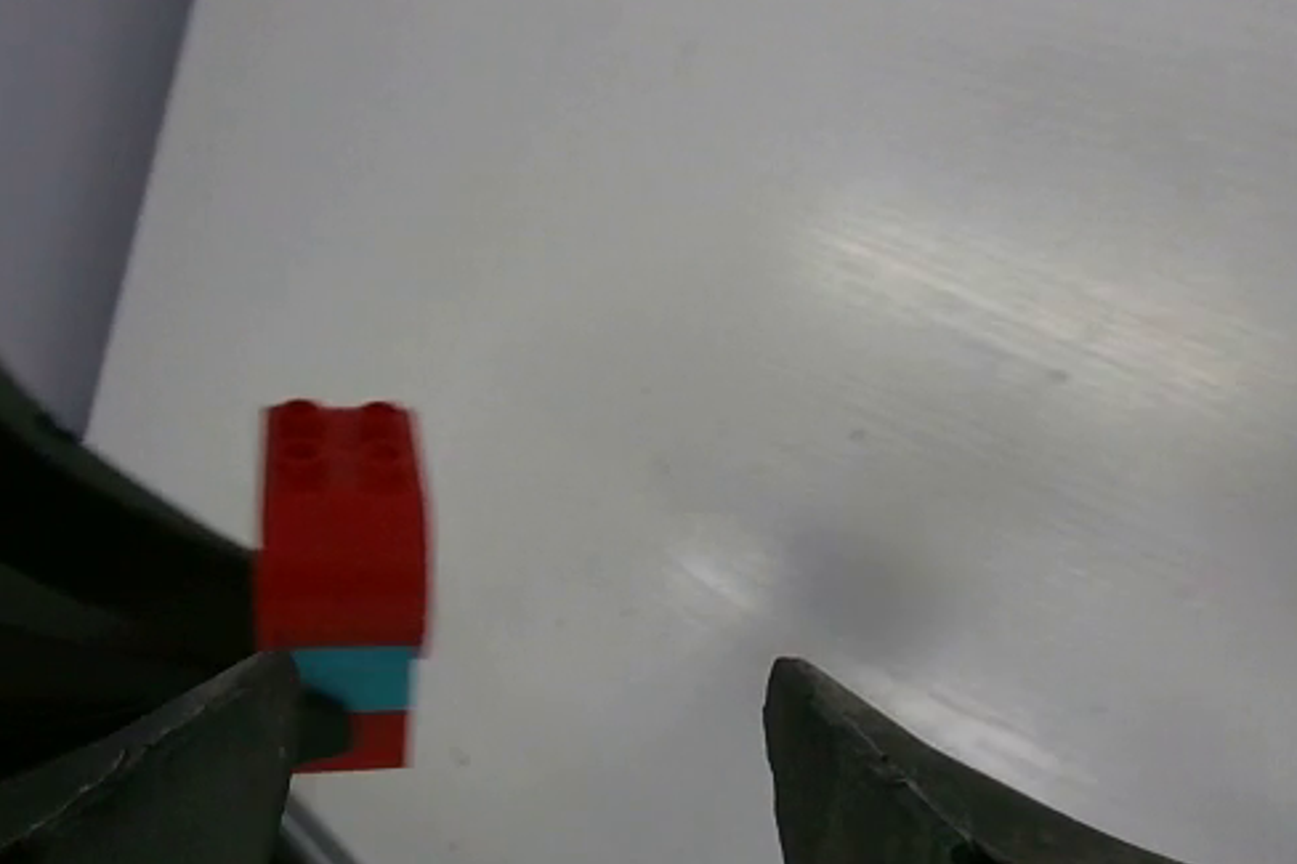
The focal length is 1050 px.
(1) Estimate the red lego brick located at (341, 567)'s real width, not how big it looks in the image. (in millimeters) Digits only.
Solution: 31
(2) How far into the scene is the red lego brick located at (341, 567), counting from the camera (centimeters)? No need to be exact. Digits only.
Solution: 20
